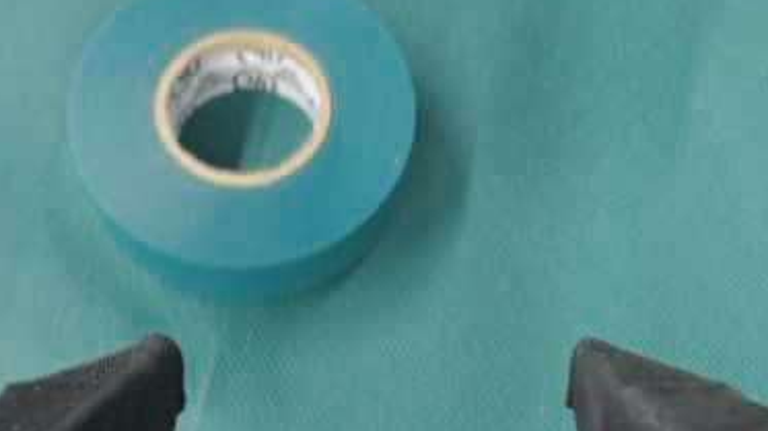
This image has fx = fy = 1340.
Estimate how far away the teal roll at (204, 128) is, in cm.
27.5
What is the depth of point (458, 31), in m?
0.31
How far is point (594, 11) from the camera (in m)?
0.31
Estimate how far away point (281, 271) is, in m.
0.27
